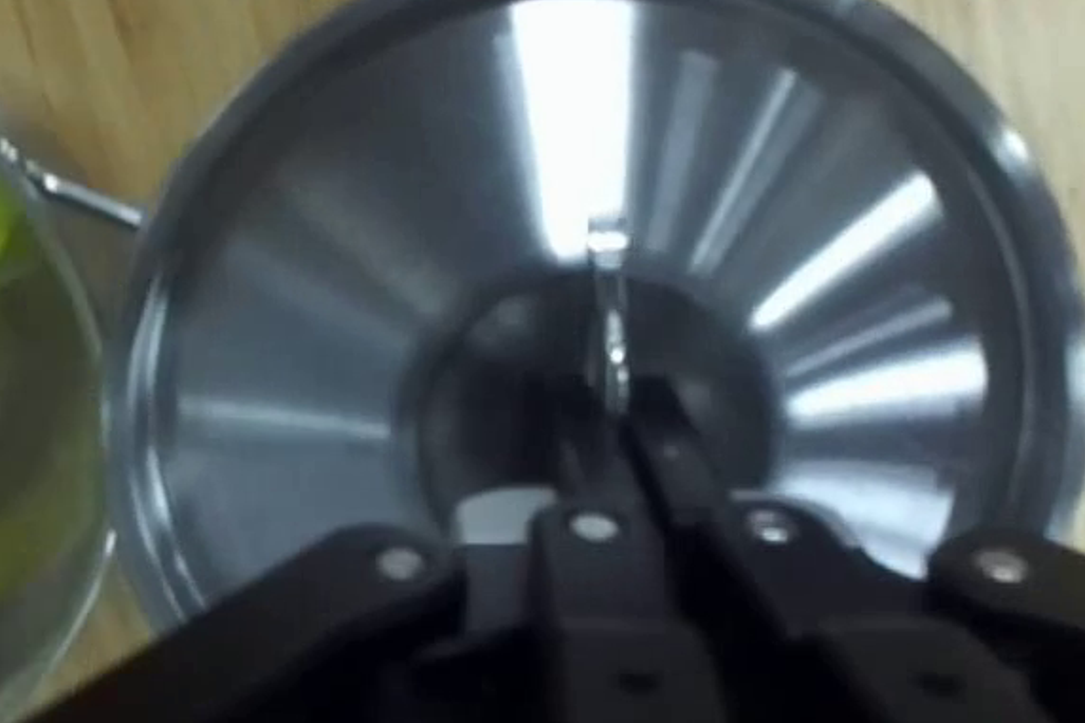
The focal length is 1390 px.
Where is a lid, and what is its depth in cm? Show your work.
Location: (617, 111)
Endpoints: (129, 291), (1064, 230)
Span in the image = sqrt((1064 - 129)^2 + (291 - 230)^2) = 937 px
Real span: about 11.0 cm
Distance = focal length * real span / span in the image = 1390 * 11.0 / 937 = 16.3 cm
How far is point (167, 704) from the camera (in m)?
0.10
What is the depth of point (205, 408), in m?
0.17
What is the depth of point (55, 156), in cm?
23.9
